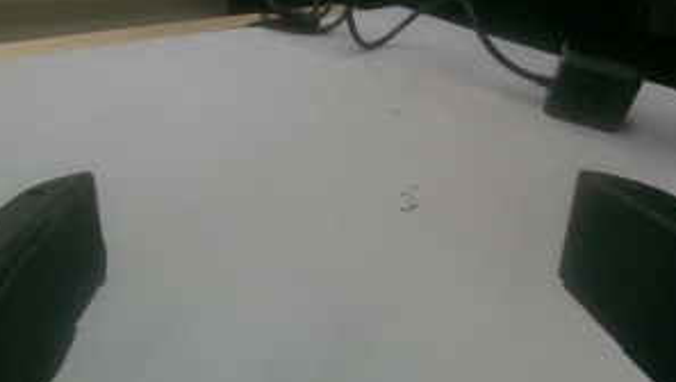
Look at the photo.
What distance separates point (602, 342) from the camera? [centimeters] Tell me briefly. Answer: About 22.3 cm from the camera.
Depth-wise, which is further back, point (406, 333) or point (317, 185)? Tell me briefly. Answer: Point (317, 185), I'd say.
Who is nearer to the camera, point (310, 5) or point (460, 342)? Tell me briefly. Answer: Point (460, 342), by the look of it.
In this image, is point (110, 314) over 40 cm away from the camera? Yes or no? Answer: no
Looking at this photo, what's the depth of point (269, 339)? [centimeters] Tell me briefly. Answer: 18.9 cm, roughly.
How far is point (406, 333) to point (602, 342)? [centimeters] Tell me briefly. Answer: Around 8.5 cm.
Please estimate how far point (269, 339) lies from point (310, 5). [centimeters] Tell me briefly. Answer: Approximately 51.0 cm.
